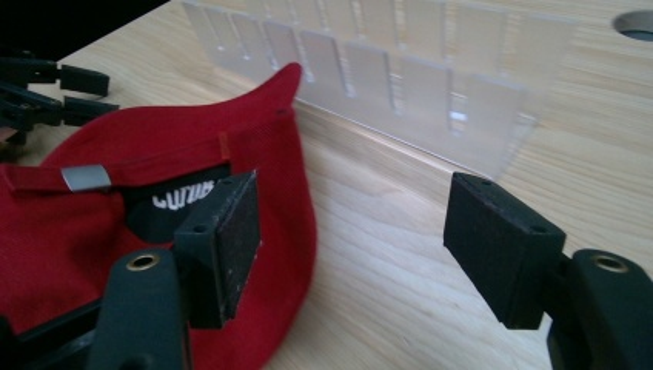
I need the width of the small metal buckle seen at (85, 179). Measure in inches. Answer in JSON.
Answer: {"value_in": 0.6}
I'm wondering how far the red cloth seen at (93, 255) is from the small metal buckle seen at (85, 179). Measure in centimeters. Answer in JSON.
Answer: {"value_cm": 4.4}
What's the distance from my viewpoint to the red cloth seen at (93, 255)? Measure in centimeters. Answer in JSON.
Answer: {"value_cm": 18.9}
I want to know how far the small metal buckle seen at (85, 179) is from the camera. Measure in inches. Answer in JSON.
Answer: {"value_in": 7.6}
